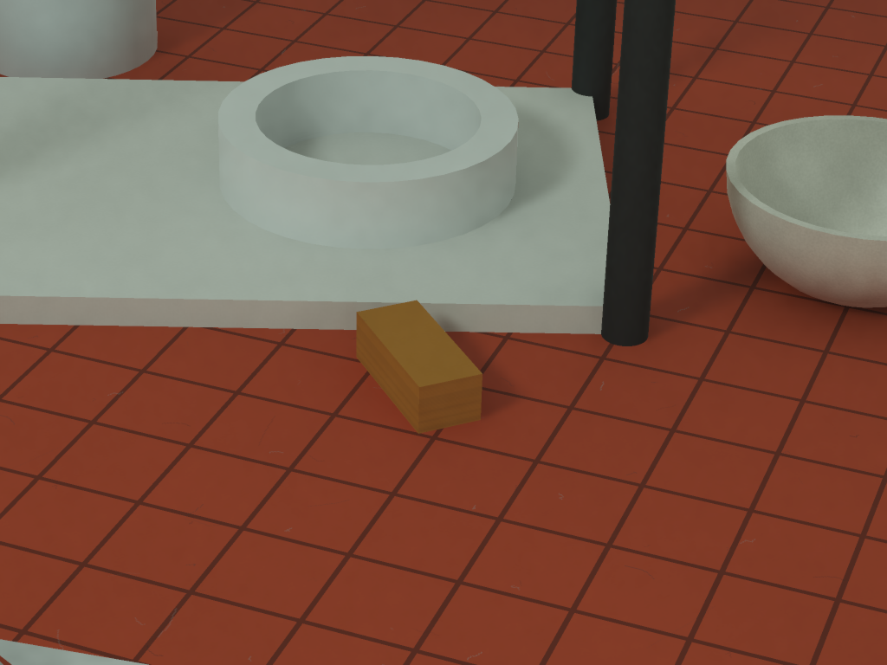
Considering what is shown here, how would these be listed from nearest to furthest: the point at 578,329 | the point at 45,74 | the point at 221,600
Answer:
the point at 221,600, the point at 578,329, the point at 45,74

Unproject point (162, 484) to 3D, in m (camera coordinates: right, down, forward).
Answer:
(-0.078, 0.042, 0.632)

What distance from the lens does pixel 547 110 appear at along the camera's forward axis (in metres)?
0.832

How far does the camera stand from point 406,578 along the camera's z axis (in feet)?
1.960

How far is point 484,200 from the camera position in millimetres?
747

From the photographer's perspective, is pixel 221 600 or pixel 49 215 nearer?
pixel 221 600

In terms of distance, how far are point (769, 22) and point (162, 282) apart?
33.6 centimetres

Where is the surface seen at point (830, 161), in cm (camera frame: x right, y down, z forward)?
(13.1, -5.8, 76.9)

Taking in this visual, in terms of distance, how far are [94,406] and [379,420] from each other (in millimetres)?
84

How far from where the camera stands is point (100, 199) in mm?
760

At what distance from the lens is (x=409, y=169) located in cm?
73.1

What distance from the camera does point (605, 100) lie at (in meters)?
0.846

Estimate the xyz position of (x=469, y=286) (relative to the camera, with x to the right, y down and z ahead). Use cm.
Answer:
(0.8, -1.5, 71.5)

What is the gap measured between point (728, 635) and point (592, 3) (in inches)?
12.40

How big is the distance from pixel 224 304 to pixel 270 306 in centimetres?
1.4

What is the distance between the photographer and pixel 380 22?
0.925 m

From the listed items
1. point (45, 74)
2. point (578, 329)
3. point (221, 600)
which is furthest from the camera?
point (45, 74)

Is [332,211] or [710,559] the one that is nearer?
[710,559]

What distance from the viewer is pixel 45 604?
22.98 inches

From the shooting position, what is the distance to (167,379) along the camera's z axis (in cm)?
68.1

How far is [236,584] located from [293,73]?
10.06 inches

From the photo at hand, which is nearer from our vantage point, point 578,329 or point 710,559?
point 710,559

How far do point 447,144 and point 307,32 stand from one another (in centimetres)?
13.8
